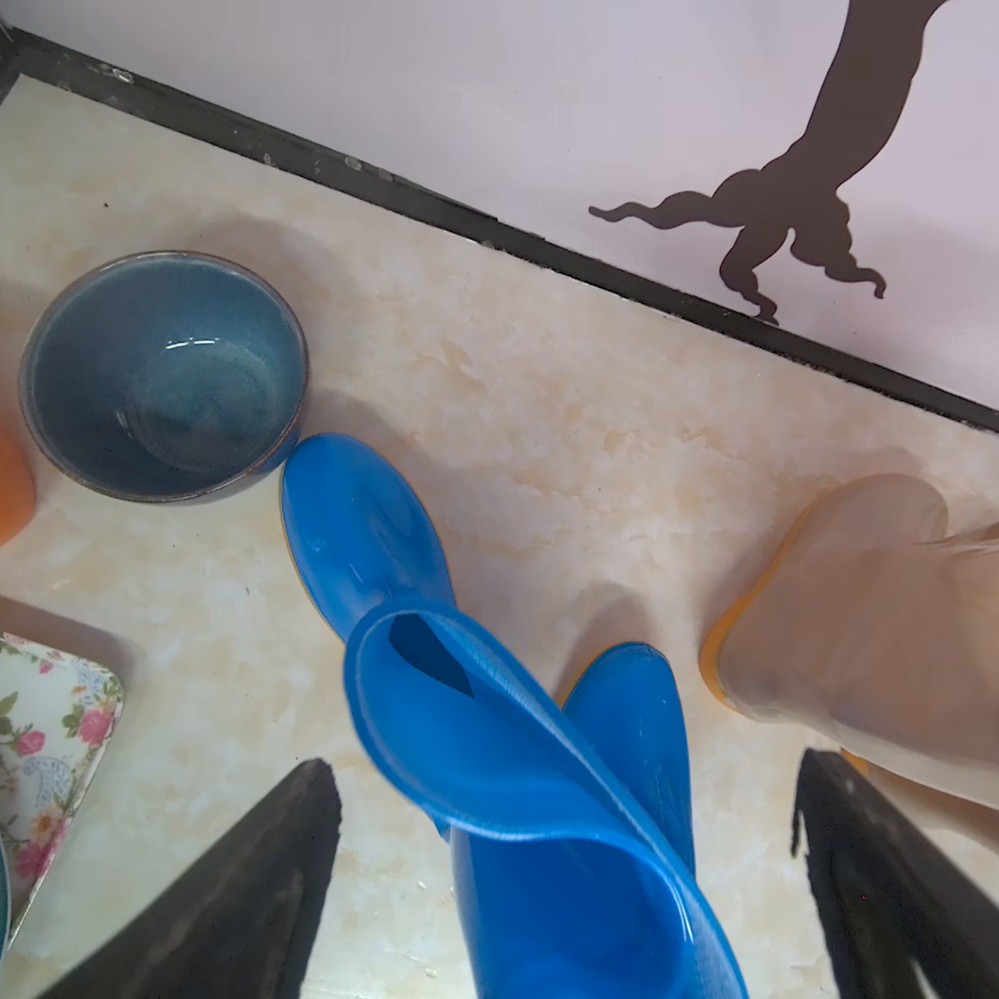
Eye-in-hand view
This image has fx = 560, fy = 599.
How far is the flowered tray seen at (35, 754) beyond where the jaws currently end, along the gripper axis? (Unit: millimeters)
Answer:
Around 149 millimeters.
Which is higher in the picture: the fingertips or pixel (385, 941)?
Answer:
The fingertips.
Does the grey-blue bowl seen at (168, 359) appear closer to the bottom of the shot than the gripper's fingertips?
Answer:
No.
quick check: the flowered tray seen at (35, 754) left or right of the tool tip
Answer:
Left.
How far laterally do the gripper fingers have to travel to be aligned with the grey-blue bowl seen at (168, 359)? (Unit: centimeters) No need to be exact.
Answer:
25 centimeters to the left.
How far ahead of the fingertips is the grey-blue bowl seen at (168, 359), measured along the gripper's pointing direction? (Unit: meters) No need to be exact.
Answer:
Around 0.29 meters.
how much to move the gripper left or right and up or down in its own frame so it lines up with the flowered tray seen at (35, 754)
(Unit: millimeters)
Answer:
291 millimeters to the left / 180 millimeters down.
